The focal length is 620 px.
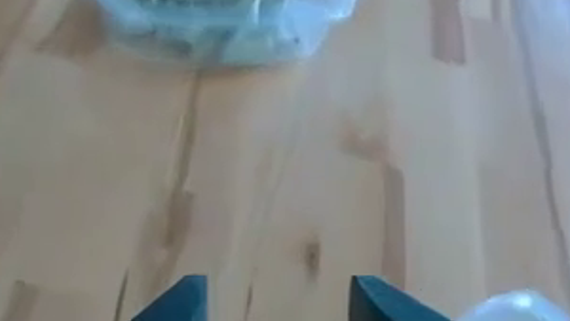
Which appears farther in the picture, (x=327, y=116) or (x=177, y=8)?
(x=327, y=116)

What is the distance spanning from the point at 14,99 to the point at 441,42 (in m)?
0.27

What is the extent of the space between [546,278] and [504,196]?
50mm

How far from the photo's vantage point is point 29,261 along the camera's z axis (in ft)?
0.83

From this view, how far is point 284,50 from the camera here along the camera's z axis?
35.9 centimetres

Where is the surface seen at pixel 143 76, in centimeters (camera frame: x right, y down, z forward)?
(-7.6, -4.4, 33.0)

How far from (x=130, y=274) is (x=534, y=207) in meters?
0.23

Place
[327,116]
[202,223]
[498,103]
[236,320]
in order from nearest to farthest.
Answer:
[236,320]
[202,223]
[327,116]
[498,103]

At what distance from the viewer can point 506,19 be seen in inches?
17.97

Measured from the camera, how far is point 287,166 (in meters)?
0.32

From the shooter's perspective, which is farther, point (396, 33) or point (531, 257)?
point (396, 33)

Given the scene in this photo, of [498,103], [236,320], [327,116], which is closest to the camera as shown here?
[236,320]

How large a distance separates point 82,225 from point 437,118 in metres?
0.22

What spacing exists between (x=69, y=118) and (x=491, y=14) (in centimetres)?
30.5

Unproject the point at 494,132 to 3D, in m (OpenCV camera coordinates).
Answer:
(0.125, -0.016, 0.383)

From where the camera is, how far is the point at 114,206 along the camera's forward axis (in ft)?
0.92

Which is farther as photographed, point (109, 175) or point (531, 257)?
point (531, 257)

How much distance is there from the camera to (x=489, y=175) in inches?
14.16

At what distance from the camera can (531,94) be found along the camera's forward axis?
41.4cm

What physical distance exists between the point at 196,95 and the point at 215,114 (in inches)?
0.61

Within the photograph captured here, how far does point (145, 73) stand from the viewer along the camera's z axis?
1.089 ft

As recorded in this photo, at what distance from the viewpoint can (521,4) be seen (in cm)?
47.3

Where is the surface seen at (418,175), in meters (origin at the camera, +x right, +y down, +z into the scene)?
(0.072, 0.009, 0.344)
